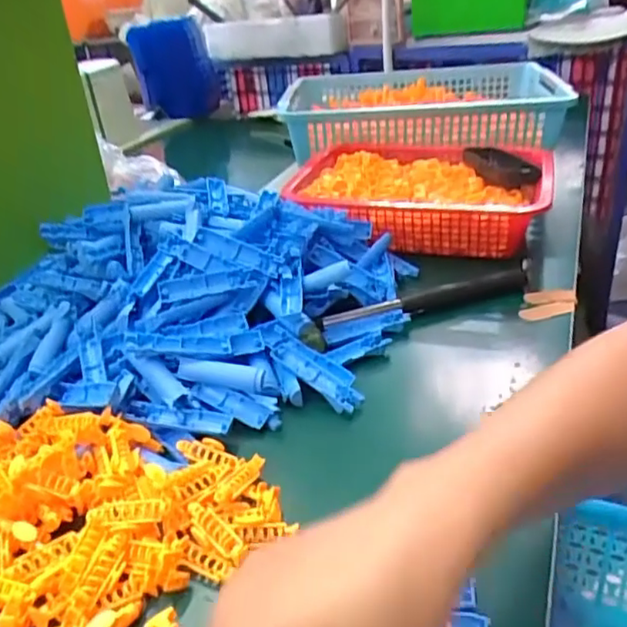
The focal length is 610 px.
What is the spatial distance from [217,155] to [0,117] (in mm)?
806

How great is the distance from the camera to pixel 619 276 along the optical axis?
2115mm

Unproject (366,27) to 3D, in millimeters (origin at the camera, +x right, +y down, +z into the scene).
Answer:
(122, -662, 1408)

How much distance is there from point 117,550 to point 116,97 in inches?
42.17

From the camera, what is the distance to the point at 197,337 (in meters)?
0.473

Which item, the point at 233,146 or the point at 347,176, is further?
the point at 233,146

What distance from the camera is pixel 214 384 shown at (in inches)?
17.87

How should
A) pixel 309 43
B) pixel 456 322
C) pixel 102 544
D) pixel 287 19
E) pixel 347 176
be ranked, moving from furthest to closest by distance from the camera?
1. pixel 309 43
2. pixel 287 19
3. pixel 347 176
4. pixel 456 322
5. pixel 102 544

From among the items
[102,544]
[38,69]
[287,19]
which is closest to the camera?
[102,544]

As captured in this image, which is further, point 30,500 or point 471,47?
point 471,47

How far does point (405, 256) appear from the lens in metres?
0.675

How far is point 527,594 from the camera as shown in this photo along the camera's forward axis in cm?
32.0

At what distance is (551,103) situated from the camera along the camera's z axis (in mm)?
847

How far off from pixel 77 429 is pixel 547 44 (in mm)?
1335

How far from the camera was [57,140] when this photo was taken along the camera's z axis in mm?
685

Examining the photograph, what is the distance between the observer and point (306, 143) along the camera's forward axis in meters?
0.826

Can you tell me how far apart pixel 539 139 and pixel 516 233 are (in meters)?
0.342

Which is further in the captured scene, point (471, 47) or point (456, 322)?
point (471, 47)

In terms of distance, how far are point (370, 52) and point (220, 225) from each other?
1.110m

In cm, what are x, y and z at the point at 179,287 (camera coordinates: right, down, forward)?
(-10.7, -2.1, 48.8)

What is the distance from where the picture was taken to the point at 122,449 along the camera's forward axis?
39.1cm

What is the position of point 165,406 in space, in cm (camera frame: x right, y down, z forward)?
(-10.6, 6.7, 43.8)

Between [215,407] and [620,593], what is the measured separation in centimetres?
30.3
